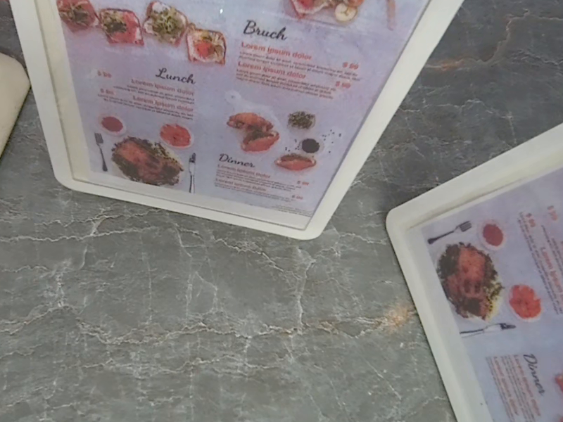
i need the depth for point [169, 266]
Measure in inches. 11.5 inches
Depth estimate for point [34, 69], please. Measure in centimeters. 20.9 centimeters
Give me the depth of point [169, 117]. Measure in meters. 0.231 meters
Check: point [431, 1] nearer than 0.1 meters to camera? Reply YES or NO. NO
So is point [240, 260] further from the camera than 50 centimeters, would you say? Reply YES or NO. NO
